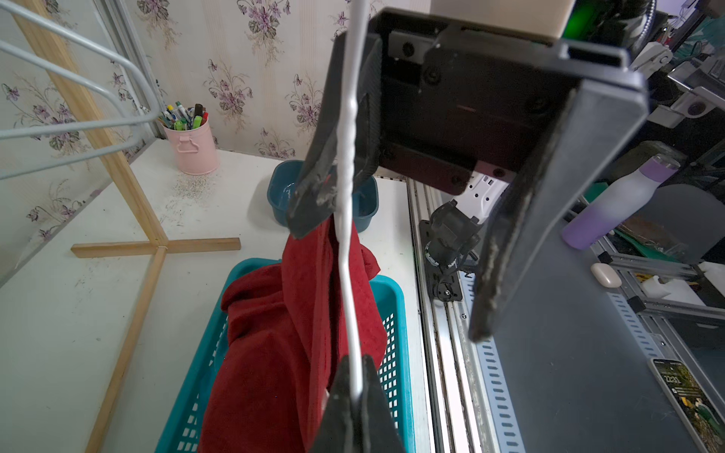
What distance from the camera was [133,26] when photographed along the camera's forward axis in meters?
0.578

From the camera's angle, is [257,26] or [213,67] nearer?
[257,26]

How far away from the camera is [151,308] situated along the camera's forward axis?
1.386ft

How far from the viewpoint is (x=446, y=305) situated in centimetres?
51.6

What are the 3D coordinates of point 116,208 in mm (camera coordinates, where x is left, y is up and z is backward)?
(511, 30, -536)

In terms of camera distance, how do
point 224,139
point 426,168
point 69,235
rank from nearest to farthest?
point 426,168
point 69,235
point 224,139

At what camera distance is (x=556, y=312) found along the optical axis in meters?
0.544

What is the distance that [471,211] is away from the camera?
455 millimetres

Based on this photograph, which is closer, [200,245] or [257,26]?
[200,245]

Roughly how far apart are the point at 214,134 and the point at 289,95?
0.273 metres

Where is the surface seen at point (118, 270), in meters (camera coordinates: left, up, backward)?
(0.429, -0.079, -0.453)

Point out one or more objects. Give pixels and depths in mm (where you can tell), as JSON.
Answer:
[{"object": "teal basket", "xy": [397, 297], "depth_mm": 390}, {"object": "dark red t-shirt", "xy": [274, 333], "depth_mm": 267}, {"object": "pink pen cup", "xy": [192, 144], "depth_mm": 573}, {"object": "white wire hanger", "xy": [349, 196]}, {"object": "blue tub", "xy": [283, 196]}]

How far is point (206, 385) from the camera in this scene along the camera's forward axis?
301 mm

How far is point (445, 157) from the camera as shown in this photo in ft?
0.431

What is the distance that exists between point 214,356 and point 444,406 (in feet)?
1.159

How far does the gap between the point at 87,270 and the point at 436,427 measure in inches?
25.08

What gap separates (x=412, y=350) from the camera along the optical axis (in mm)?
452

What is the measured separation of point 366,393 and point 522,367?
0.525 meters
